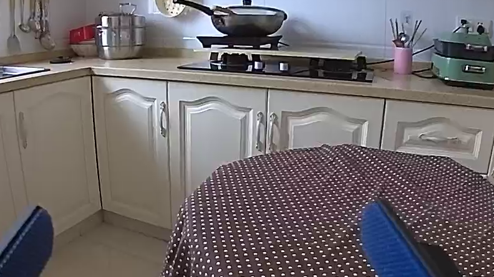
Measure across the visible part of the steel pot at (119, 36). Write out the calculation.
Physical span ≈ 25.7 cm
Edge pixels: (96, 31), (144, 31)
Apparent span = 144 − 96 = 48 px
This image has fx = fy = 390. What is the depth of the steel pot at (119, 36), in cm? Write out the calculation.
Distance from the camera = focal length × physical span ÷ apparent span = 390 × 25.7 ÷ 48 = 208.8 cm
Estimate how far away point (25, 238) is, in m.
0.099
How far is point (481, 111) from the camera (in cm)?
101.1
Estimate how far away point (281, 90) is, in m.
1.310
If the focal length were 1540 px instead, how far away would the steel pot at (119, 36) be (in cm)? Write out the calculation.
Distance from the camera = focal length × physical span ÷ apparent span = 1540 × 25.7 ÷ 48 = 824.5 cm
